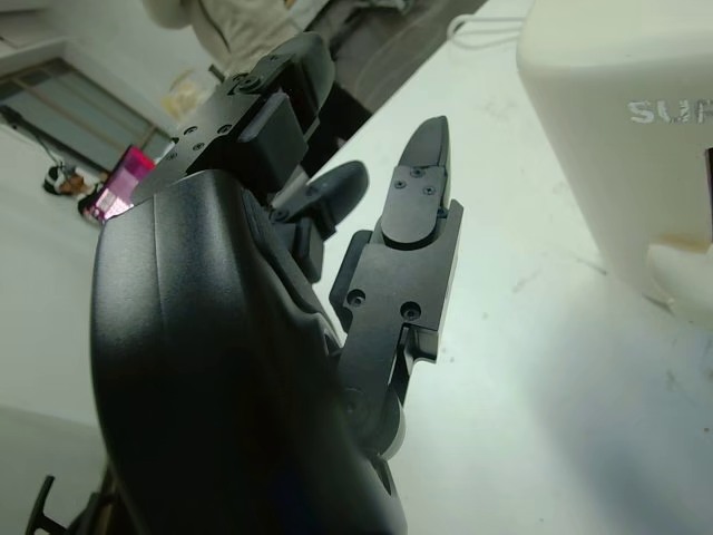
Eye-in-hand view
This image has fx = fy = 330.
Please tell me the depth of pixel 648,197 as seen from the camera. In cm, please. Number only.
10.7
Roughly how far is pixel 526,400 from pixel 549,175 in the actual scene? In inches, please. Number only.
6.7
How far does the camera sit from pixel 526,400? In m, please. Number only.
0.193
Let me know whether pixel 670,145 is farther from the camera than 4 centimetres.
yes
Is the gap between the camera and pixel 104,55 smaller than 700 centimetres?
yes
